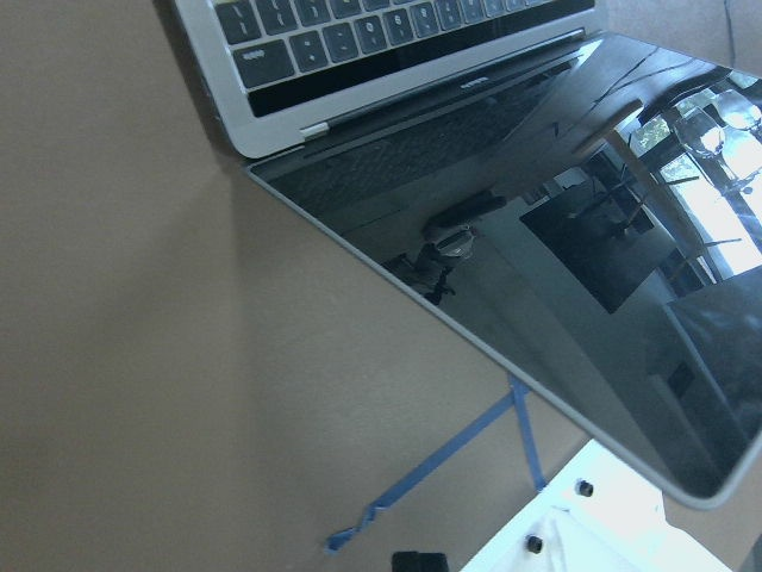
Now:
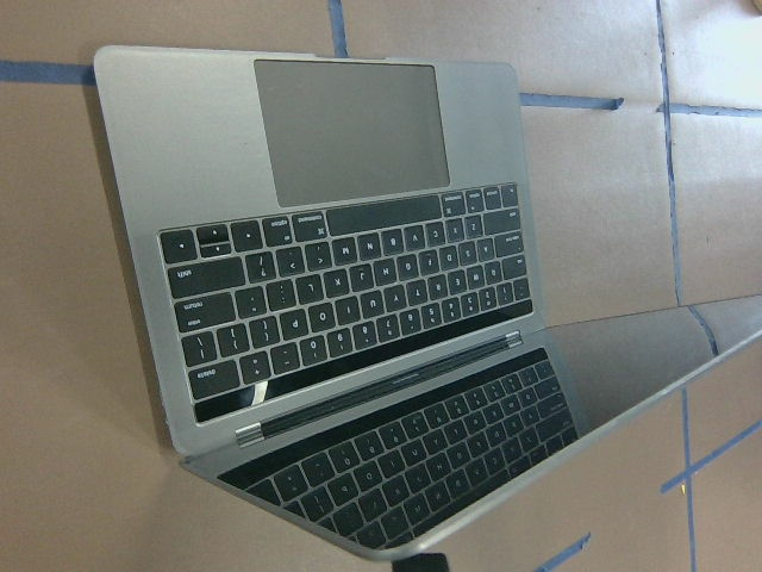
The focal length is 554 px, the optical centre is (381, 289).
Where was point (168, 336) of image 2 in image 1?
[200, 4]
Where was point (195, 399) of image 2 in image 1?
[247, 88]
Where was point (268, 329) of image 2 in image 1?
[315, 3]
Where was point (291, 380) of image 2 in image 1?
[352, 71]
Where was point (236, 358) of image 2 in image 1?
[284, 37]
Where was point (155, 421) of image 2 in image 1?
[205, 121]
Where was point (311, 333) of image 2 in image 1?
[364, 11]
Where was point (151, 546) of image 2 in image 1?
[235, 275]
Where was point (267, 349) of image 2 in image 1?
[318, 29]
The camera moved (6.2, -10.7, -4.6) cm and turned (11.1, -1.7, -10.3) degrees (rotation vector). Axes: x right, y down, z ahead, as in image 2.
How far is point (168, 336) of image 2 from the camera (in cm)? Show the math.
Same point in image 1: (200, 4)
Lens distortion: small
Corrected for the turn = (200, 4) rotated by (-11.1, 1.7, 10.3) degrees = (271, 107)
Parallax in y = 107 - 336 = -229 px
Pixels from centre = 107 - 289 = -182 px
Depth = (focal length * move down - pixels from centre * move ahead) / parallax = (554 * (-10.7) - (-182) * (-4.6)) / (-229) = (-5927.8 - 837.2) / (-229) = -6765 / (-229) = 29.5 cm
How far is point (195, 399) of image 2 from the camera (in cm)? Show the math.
Same point in image 1: (247, 88)
Lens distortion: small
Corrected for the turn = (247, 88) rotated by (-11.1, 1.7, 10.3) degrees = (297, 185)
Parallax in y = 185 - 399 = -214 px
Pixels from centre = 185 - 289 = -104 px
Depth = (focal length * move down - pixels from centre * move ahead) / parallax = (554 * (-10.7) - (-104) * (-4.6)) / (-214) = (-5927.8 - 478.4) / (-214) = -6406.2 / (-214) = 29.9 cm
